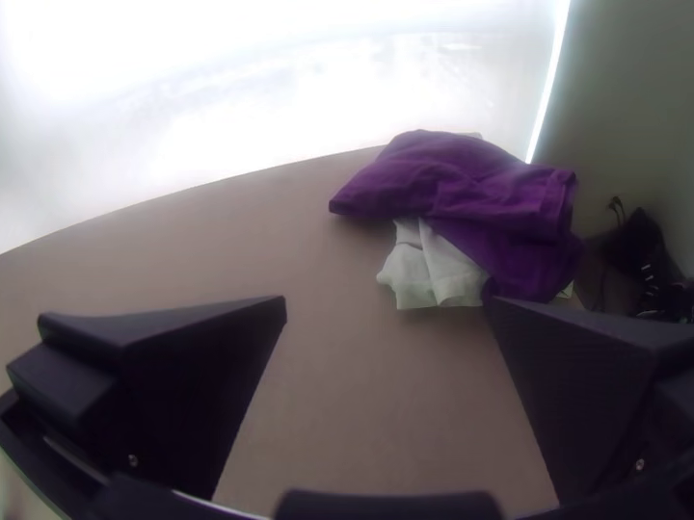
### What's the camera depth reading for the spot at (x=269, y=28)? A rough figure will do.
0.47 meters.

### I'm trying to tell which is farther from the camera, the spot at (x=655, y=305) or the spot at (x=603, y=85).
The spot at (x=655, y=305).

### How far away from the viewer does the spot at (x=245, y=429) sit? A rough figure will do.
0.28 meters.

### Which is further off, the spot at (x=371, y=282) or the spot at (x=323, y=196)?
The spot at (x=323, y=196).

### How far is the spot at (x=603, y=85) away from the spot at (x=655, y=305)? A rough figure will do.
1.00 meters.

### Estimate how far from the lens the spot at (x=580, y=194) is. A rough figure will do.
0.92 meters.

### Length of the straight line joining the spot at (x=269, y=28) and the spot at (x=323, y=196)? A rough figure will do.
0.33 meters.

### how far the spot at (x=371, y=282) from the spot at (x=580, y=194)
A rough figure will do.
0.98 meters.

